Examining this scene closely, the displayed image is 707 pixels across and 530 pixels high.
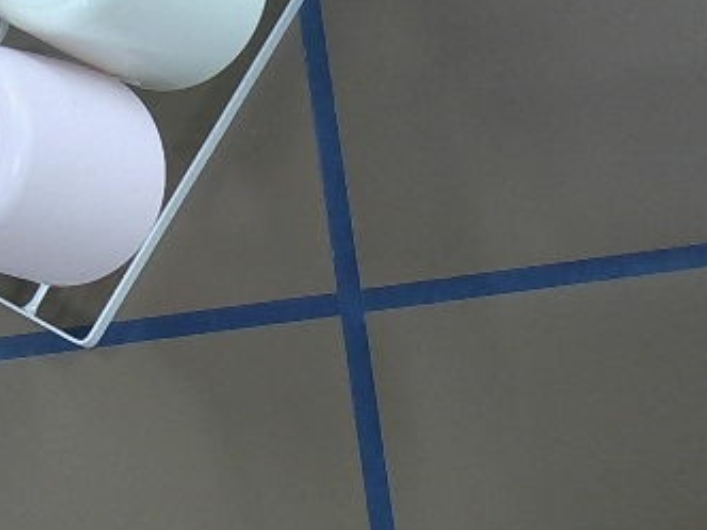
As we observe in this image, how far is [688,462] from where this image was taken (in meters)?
0.410

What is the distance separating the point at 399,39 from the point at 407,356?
0.138 meters

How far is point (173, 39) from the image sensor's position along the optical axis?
31.4 cm

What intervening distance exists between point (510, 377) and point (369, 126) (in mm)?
122

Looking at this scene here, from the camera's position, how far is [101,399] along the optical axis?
40.6cm

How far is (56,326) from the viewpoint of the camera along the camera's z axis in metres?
0.411

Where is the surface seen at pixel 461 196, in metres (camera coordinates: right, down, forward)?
(0.045, -0.028, 0.429)

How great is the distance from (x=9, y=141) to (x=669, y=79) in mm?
293

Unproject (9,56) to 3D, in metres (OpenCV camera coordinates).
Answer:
(-0.094, -0.057, 0.271)

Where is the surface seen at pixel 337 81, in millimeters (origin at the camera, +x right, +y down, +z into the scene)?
(-7, -79, 438)

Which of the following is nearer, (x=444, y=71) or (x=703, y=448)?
(x=703, y=448)

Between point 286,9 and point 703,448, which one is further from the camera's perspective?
point 286,9

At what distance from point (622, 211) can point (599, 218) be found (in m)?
0.010

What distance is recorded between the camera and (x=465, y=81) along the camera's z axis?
1.443 ft

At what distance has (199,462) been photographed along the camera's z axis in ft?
1.320

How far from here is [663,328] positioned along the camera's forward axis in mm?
421

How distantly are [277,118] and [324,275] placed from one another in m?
0.072

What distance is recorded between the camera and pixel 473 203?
0.429 metres

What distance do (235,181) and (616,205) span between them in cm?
16.1

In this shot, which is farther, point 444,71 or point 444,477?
point 444,71

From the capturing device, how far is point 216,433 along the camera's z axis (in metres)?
0.405
